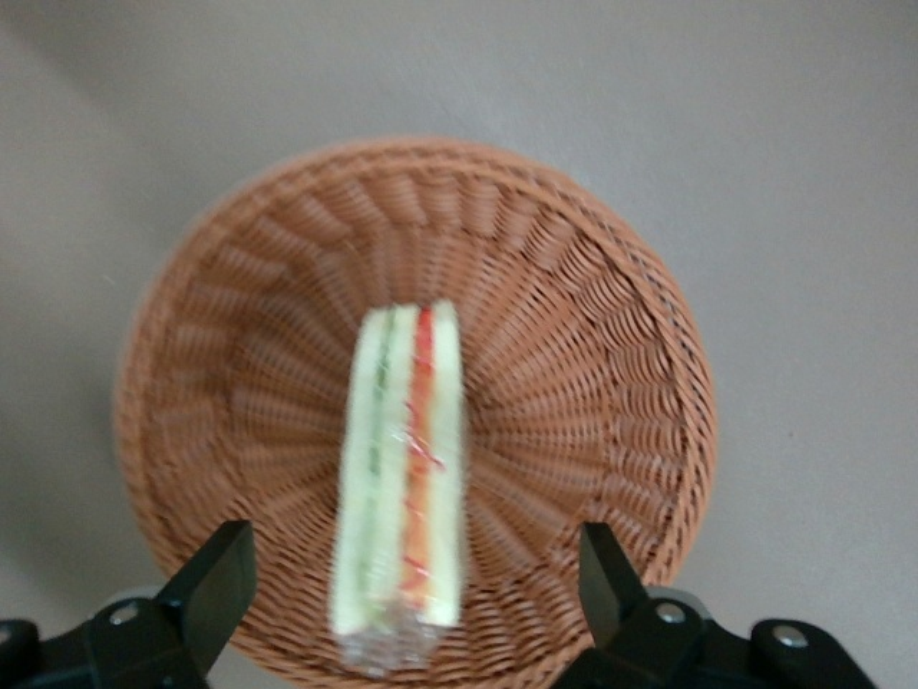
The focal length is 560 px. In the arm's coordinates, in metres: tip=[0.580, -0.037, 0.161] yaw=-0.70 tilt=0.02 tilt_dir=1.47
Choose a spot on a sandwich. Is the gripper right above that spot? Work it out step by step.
Sandwich: at (402, 483)
Going straight down, the gripper lands at: (434, 450)
Offset right in the image ≈ -0.013 m
Offset up in the image ≈ -0.010 m
Image right, in the arm's axes = (cos(yaw), sin(yaw)) = (cos(-0.70), sin(-0.70)) = (0.765, -0.644)
Image up, in the arm's axes = (-sin(yaw), cos(yaw)) = (0.644, 0.765)
Move = offset right × image right + offset up × image up = -0.013 × (0.765, -0.644) + (-0.010) × (0.644, 0.765) = (-0.016, 0.001) m
New position = tip + move = (0.580, -0.037) + (-0.016, 0.001) = (0.564, -0.036) m
Length of the move = √((-0.016)² + 0.001²) = 0.016 m
Lined up (within 0.02 m)? 0.016 < 0.02, so yes
